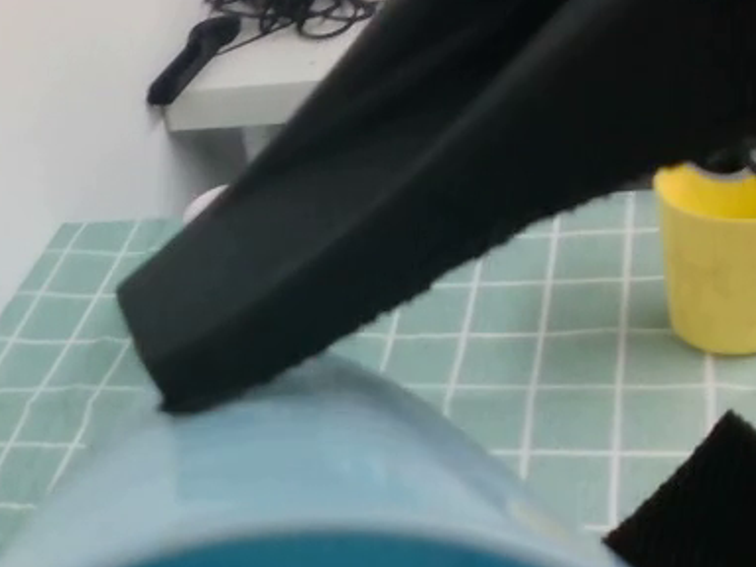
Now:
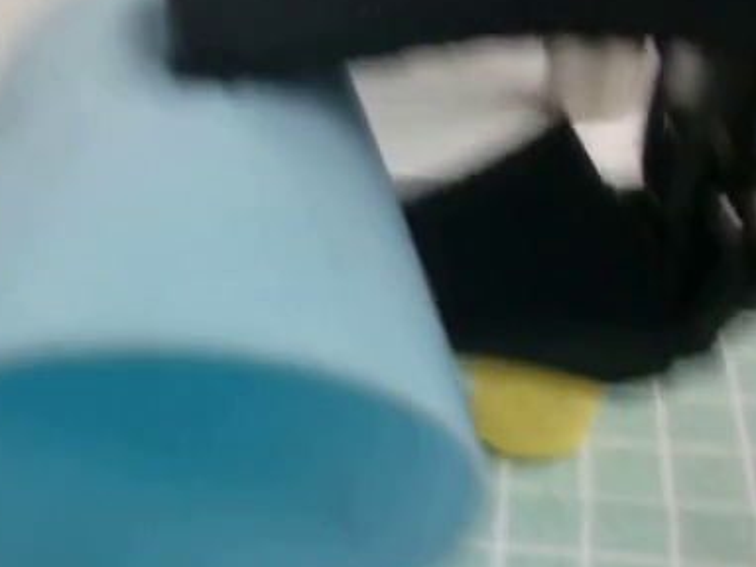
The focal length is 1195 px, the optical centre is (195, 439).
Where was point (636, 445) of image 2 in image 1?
out of view
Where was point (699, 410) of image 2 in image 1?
out of view
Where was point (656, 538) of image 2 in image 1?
out of view
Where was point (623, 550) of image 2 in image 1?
out of view
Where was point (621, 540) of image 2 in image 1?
out of view
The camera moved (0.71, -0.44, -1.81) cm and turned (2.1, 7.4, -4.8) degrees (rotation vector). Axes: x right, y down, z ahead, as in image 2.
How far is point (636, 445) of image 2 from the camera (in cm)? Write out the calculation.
Match in image 1: out of view, so can't triangulate
Depth ≈ 64.4 cm
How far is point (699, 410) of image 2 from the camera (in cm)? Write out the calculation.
Match in image 1: out of view, so can't triangulate
Depth ≈ 66.7 cm
